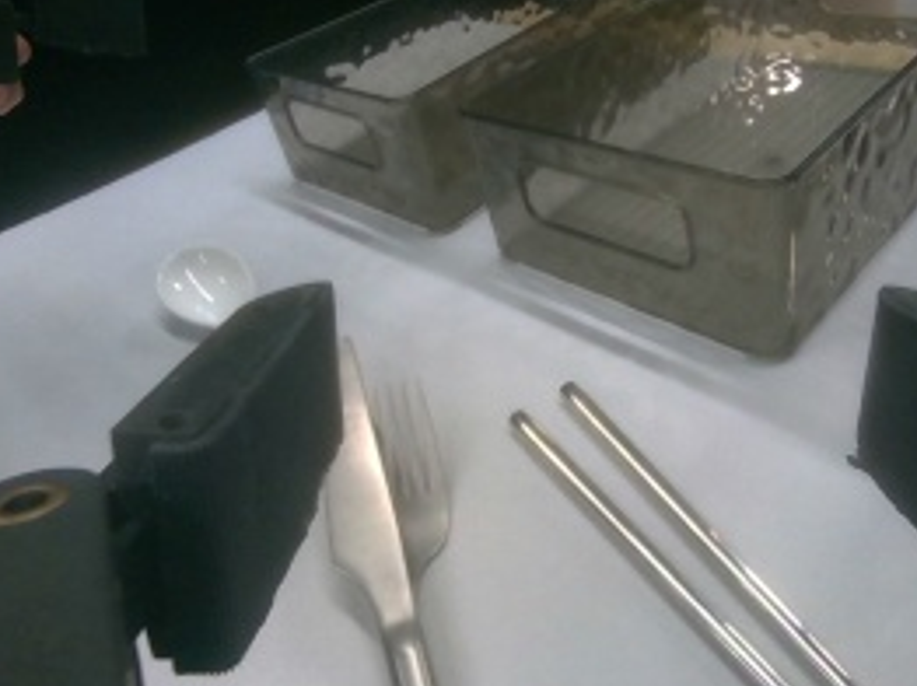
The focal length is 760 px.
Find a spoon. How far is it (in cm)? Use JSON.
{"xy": [204, 278], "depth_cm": 37.4}
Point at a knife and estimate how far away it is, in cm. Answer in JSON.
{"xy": [358, 498], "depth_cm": 23.6}
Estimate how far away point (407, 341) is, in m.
0.33
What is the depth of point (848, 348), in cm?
27.6
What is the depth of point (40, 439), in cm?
31.6
